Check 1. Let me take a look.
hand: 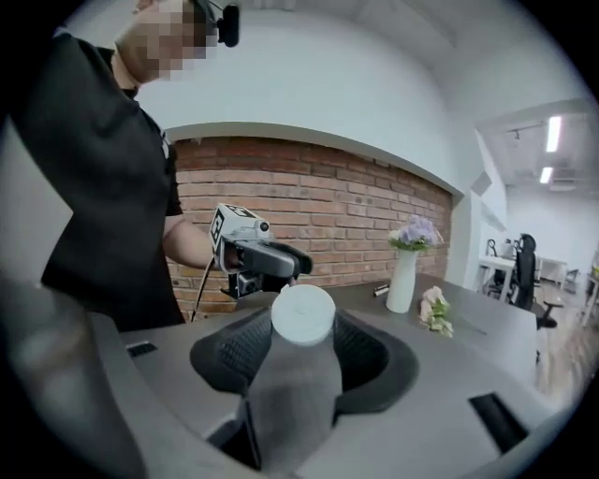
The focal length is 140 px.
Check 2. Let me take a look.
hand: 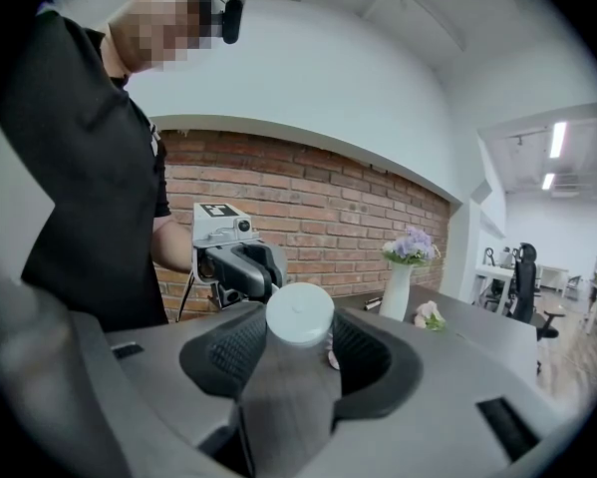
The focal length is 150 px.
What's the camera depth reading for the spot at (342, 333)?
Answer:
9.0 cm
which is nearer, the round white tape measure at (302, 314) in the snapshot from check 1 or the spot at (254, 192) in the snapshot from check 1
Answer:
the round white tape measure at (302, 314) in the snapshot from check 1
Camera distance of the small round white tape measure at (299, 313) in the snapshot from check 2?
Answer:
10.3 cm
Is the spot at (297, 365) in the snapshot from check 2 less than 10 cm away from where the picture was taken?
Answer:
no
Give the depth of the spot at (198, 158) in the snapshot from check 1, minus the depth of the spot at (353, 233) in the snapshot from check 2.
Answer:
-22.4 cm
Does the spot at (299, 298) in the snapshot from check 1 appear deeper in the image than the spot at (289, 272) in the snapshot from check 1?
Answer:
no
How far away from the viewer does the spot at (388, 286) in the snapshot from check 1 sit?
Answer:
65.7 cm
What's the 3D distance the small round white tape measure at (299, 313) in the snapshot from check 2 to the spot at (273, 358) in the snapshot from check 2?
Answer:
32.7 cm
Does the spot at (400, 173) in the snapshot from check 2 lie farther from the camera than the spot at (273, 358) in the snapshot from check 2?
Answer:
yes
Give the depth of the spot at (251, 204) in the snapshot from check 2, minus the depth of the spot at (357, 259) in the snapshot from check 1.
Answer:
-15.2 cm
